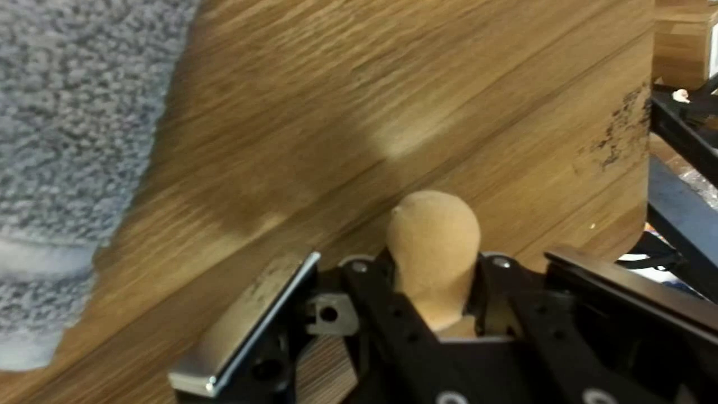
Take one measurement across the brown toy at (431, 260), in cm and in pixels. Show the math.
Actual size ≈ 2.8 cm
Edges: (389, 251), (474, 269)
Apparent size = √((474 − 389)² + (269 − 251)²) = 87 px
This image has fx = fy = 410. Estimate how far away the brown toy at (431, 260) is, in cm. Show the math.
Depth = focal length × actual size / apparent size = 410 × 2.8 / 87 = 13.2 cm
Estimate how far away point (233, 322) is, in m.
0.097
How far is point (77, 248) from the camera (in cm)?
11.7
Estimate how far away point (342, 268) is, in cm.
12.2
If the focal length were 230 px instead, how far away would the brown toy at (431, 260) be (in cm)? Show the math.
Depth = focal length × actual size / apparent size = 230 × 2.8 / 87 = 7.4 cm
